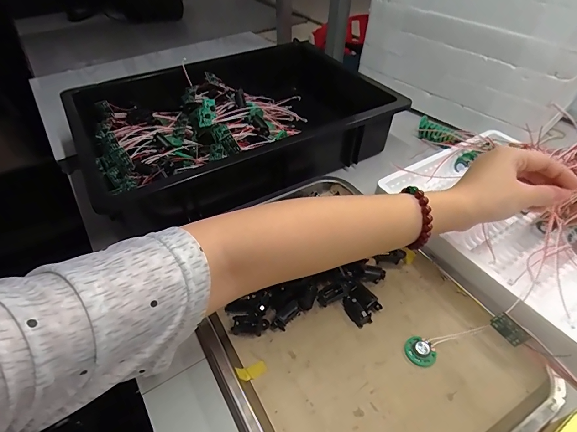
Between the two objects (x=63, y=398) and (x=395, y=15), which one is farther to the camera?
(x=395, y=15)

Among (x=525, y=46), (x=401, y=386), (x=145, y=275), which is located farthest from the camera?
(x=525, y=46)

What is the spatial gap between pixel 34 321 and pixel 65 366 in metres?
0.03

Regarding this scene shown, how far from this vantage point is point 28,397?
0.592 feet

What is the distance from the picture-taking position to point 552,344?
1.042ft

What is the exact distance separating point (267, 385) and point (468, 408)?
0.572 feet

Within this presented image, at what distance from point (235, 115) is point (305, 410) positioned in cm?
39.4

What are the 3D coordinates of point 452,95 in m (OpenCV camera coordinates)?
(0.281, -0.206, 0.607)

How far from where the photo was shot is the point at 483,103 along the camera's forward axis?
0.57m

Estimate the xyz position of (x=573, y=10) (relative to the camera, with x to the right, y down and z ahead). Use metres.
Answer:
(0.355, -0.257, 0.447)

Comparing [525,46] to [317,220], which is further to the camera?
[525,46]

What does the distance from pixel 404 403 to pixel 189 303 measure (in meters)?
0.21

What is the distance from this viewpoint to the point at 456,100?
1.992 ft

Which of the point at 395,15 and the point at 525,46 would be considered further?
the point at 395,15

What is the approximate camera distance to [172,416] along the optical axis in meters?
0.30

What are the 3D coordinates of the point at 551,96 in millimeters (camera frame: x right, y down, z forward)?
(371, -169, 505)

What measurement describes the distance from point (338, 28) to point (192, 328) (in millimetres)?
651

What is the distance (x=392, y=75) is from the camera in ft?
2.18

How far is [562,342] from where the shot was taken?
31.4cm

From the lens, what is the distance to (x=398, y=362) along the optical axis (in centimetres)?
33.3

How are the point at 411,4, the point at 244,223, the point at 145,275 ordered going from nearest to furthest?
the point at 145,275 < the point at 244,223 < the point at 411,4

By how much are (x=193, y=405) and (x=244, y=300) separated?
10.6 centimetres

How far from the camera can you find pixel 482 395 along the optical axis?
0.31 m
